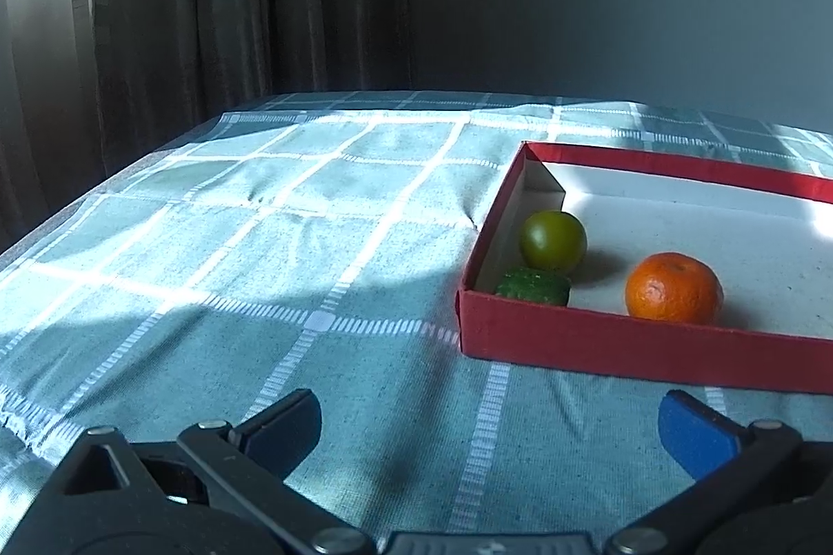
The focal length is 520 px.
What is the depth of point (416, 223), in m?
0.32
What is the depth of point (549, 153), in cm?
34.9
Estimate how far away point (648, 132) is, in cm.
50.5
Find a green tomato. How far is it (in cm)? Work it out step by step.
Location: (552, 238)
Opposite edges: (519, 236), (586, 245)
Apparent size = sqrt((586 - 519)**2 + (245 - 236)**2) = 68 px
True size ~ 3.3 cm
Depth = focal length * true size / apparent size = 520 * 3.3 / 68 = 25.2 cm
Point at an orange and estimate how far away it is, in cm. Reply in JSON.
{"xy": [675, 287], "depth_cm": 20.5}
